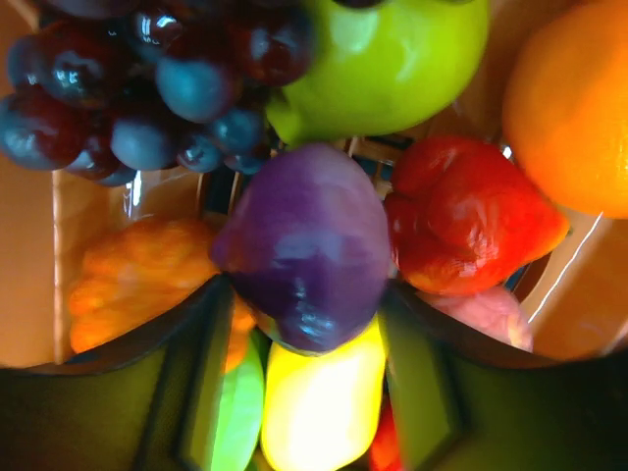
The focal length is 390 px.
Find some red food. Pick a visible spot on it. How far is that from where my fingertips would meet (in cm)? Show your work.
Where the fingertips would meet: at (306, 284), depth: about 14.9 cm
Red food: at (469, 220), depth: about 13.2 cm
Ahead = object depth - fingertip depth = 13.2 - 14.9 = -1.7 cm
Right of the fingertips: about 5.6 cm
Down from the fingertips: about -2.4 cm
Total distance = sqrt(ahead^2 + right^2 + down^2) = sqrt((-1.7)^2 + 5.6^2 + (-2.4)^2) = 6.3 cm
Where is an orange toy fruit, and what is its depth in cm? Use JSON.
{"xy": [565, 100], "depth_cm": 11.6}
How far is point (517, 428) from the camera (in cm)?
5.9
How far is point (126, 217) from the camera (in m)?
0.189
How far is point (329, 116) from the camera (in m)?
0.121
